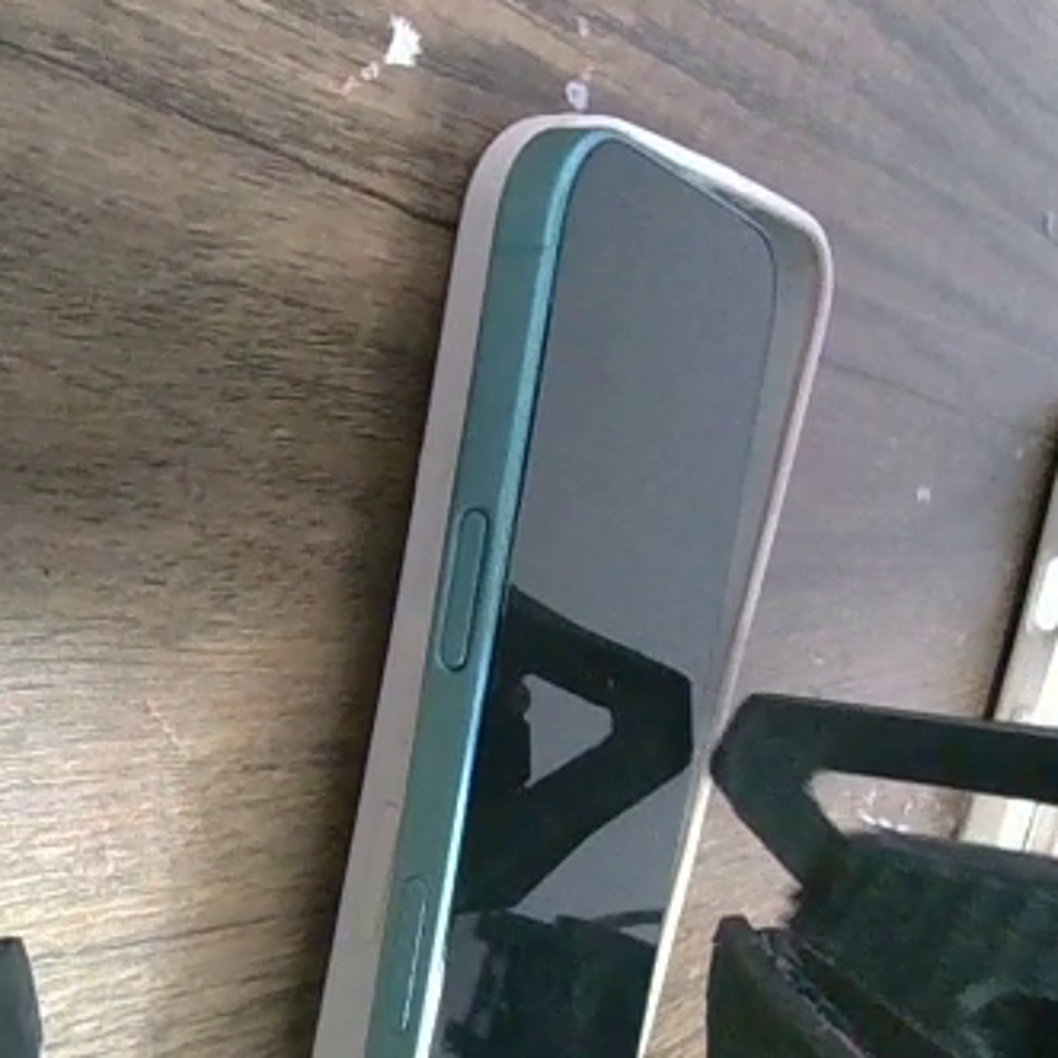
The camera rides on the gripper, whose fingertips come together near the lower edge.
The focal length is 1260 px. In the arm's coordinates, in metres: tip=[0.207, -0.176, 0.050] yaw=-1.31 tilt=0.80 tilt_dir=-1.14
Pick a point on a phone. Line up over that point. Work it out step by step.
Phone: at (640, 292)
Spot straight below the gripper: (50, 804)
Offset right in the image ≈ 0.071 m
Offset up in the image ≈ 0.045 m
Image right, in the arm's axes = (cos(yaw), sin(yaw)) = (cos(-1.31), sin(-1.31)) = (0.258, -0.966)
Image up, in the arm's axes = (-sin(yaw), cos(yaw)) = (0.966, 0.258)
Move = offset right * image right + offset up * image up = 0.071 * (0.258, -0.966) + 0.045 * (0.966, 0.258) = (0.062, -0.057) m
New position = tip + move = (0.207, -0.176) + (0.062, -0.057) = (0.269, -0.233) m
Length of the move = sqrt(0.062^2 + (-0.057)^2) = 0.084 m
Lined up to begin with (within 0.02 m)? 0.084 >= 0.02, so no
